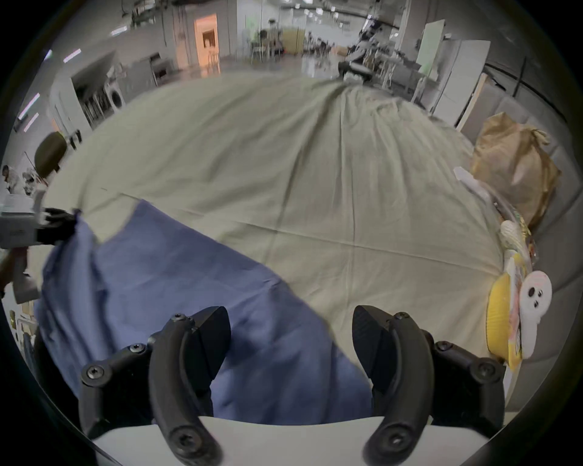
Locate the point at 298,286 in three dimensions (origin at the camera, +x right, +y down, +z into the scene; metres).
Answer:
(0.006, 0.044, 0.138)

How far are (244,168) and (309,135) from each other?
0.407ft

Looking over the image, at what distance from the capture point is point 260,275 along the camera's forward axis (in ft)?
0.45

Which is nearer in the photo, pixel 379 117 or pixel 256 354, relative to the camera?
pixel 256 354

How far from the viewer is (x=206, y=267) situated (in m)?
0.14

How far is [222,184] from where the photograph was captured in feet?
0.61

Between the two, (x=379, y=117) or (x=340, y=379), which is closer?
(x=340, y=379)

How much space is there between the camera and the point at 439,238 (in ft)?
0.55

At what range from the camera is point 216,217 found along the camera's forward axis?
0.541 ft

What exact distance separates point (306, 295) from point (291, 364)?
0.189ft

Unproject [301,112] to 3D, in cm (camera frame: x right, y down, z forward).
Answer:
(1.8, -24.4, 29.2)

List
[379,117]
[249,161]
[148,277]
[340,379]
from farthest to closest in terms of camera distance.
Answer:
[379,117] → [249,161] → [148,277] → [340,379]

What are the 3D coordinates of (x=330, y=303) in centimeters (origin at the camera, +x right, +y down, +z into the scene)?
(3.2, 5.8, 13.2)

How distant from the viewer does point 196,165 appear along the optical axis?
20.3 cm

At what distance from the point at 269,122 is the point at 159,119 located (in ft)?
1.05

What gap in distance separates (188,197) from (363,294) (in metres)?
0.21

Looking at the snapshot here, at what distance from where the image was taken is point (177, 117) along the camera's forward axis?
288mm

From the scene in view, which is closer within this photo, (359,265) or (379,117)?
(359,265)

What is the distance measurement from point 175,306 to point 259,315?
0.08 m

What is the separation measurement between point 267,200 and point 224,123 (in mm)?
212

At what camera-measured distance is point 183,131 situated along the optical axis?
25.2 centimetres

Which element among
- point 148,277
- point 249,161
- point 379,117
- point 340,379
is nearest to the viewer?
point 340,379

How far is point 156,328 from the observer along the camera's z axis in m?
0.11
